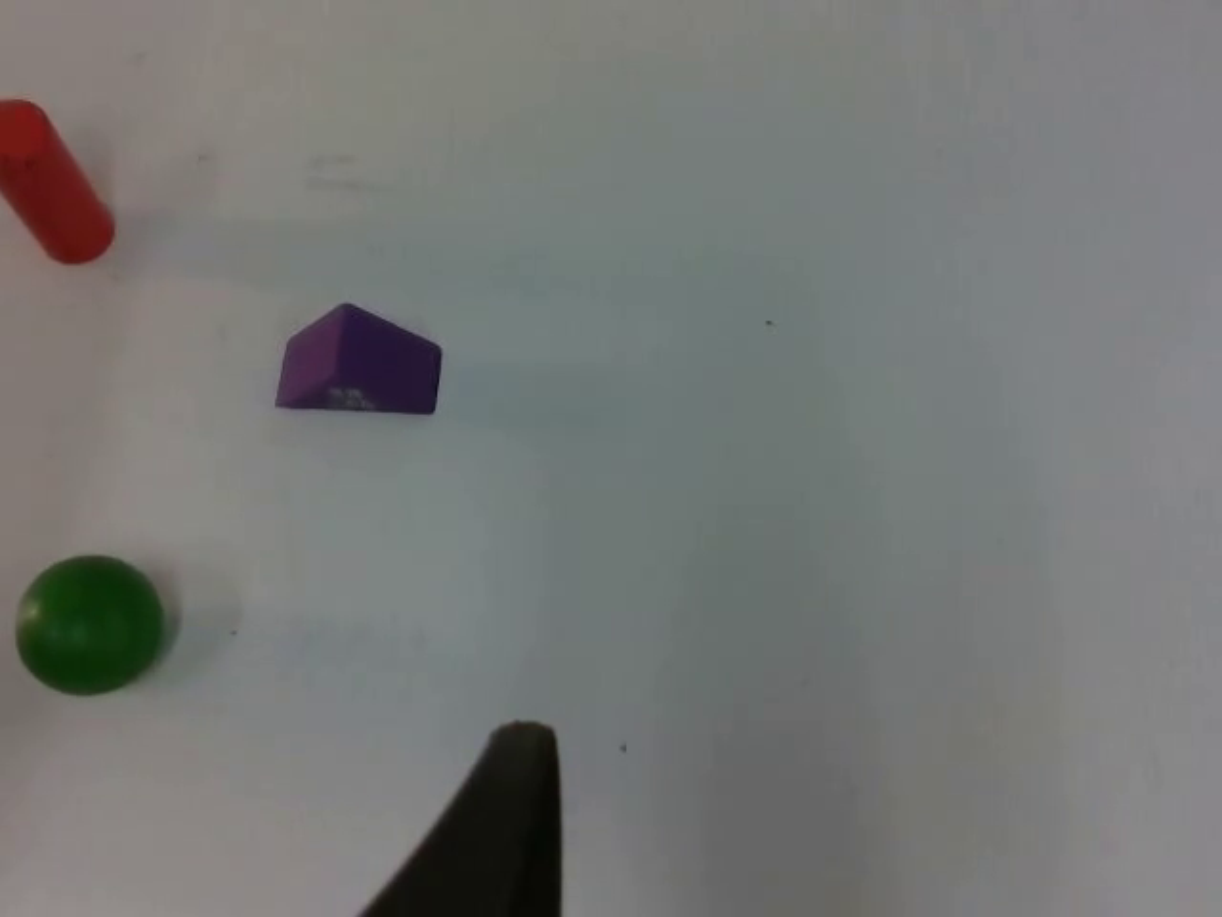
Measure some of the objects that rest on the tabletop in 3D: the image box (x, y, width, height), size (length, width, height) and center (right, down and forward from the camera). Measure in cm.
- green ball: [17, 556, 147, 139]; [4.1, 3.8, 3.8]; [-16.3, 5.7, 37.7] cm
- purple block: [277, 304, 164, 111]; [5.7, 2.8, 3.3]; [-9.3, -3.3, 42.2] cm

